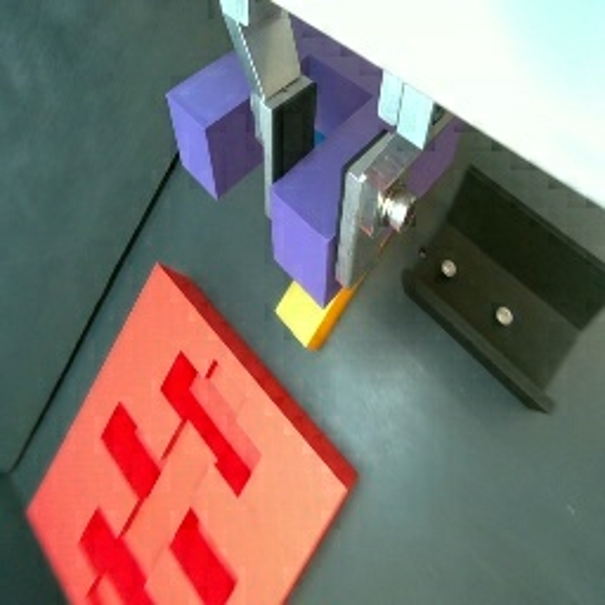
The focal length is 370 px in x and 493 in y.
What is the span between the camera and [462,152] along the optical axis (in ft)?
1.070

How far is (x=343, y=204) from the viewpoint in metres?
0.127

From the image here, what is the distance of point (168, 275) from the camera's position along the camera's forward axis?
34.9 centimetres

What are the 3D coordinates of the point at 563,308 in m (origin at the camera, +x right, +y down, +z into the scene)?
(0.203, 0.002, 0.278)

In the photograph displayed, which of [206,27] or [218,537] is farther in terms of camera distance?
[206,27]

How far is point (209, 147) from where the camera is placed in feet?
0.573

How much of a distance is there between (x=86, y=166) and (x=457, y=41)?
0.417 m

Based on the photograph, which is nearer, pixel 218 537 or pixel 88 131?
pixel 218 537

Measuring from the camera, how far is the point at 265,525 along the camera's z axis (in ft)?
0.941

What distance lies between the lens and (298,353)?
0.351 metres

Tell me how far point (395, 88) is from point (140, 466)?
347 mm

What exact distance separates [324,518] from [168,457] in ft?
0.491

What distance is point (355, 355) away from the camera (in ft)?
1.095

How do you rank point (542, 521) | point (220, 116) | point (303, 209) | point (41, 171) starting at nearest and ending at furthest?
point (303, 209) → point (220, 116) → point (542, 521) → point (41, 171)

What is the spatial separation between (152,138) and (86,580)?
335mm

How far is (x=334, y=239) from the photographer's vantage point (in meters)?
0.139

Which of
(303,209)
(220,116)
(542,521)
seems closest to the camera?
(303,209)

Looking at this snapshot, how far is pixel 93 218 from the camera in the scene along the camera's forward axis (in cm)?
40.6

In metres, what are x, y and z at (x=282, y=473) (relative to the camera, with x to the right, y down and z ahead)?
(-0.010, 0.098, 0.287)

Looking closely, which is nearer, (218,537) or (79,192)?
(218,537)

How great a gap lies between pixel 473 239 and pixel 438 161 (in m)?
0.149

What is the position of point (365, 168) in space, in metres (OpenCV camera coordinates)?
(0.022, -0.033, 0.119)

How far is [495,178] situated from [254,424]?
0.842 ft
